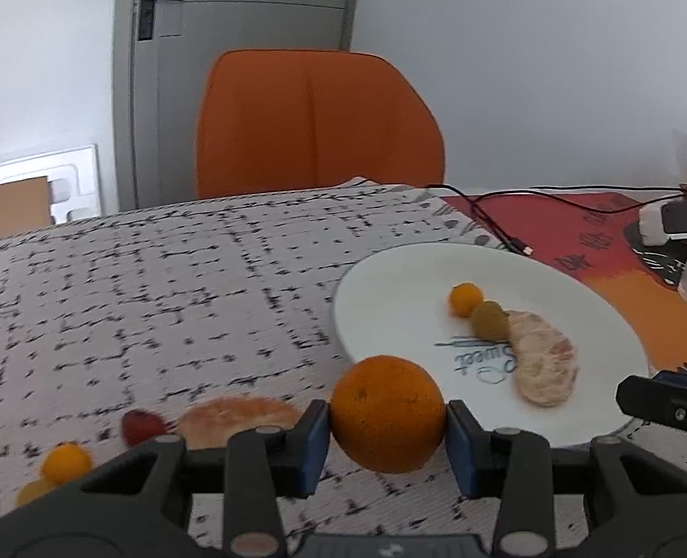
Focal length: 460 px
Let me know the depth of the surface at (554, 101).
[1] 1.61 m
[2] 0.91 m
2
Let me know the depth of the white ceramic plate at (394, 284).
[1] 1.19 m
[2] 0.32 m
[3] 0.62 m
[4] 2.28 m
2
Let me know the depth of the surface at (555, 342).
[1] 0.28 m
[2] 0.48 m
1
